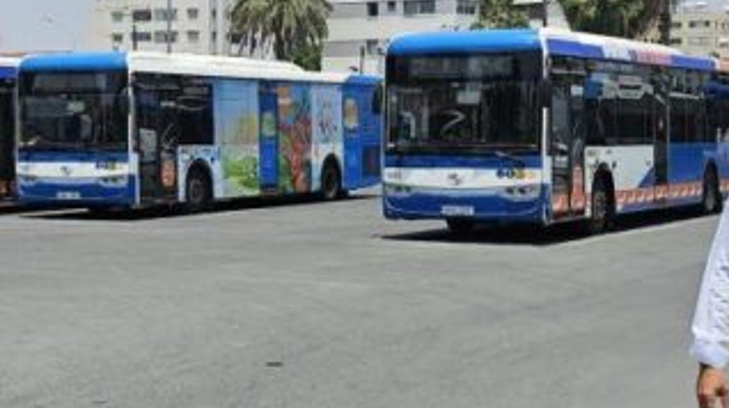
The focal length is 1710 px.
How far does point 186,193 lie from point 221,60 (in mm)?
2888

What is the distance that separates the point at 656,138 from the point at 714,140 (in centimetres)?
342

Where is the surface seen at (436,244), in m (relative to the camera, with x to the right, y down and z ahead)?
(0.98, 0.55, 23.53)

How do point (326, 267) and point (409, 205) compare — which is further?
point (409, 205)

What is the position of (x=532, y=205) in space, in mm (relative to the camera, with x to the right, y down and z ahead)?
(2270, 19, 23501)

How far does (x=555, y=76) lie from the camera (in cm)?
2384

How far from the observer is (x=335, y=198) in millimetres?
36940

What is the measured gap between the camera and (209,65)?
3163 centimetres

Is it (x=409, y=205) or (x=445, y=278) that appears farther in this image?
(x=409, y=205)

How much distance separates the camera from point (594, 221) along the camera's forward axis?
2599 cm

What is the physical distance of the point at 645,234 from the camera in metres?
25.8

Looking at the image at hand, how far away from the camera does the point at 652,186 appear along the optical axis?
2792 cm

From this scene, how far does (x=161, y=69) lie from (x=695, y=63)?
926 centimetres

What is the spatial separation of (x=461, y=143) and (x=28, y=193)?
31.0ft

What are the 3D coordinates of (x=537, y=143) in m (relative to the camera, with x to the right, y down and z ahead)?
(2.34, -0.82, 23.61)

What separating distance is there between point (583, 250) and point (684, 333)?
8.76m

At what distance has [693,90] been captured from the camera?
29954 millimetres

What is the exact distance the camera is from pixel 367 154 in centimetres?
3822

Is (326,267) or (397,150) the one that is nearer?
(326,267)

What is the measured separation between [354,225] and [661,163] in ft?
16.9

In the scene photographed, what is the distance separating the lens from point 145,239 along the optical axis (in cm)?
2384
